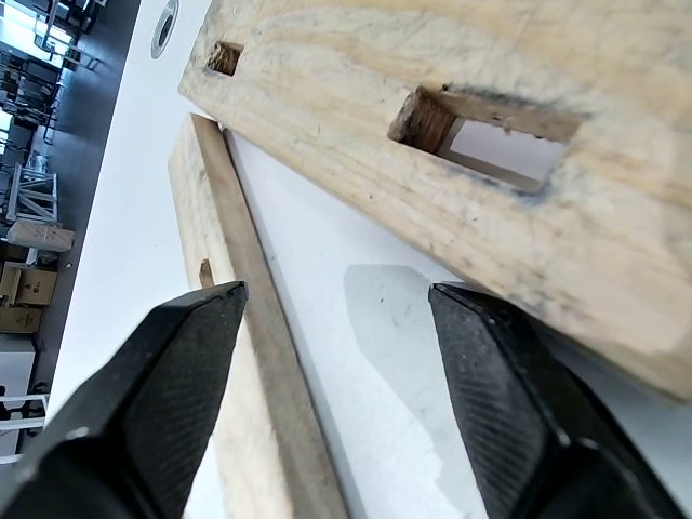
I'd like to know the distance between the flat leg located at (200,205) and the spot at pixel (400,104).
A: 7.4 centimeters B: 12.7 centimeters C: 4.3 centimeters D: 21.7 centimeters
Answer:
B: 12.7 centimeters
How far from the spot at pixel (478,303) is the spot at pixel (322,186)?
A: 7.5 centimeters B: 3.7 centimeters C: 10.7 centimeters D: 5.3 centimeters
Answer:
D: 5.3 centimeters
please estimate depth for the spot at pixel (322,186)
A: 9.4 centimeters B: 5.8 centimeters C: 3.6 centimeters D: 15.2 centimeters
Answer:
A: 9.4 centimeters
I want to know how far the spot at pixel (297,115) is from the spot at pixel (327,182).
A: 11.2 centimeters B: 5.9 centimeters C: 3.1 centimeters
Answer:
C: 3.1 centimeters
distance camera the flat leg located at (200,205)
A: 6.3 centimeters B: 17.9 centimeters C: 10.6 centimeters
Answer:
B: 17.9 centimeters
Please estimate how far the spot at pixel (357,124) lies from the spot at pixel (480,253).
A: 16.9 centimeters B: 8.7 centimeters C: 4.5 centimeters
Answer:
C: 4.5 centimeters
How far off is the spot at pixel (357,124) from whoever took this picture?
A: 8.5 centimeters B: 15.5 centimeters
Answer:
A: 8.5 centimeters
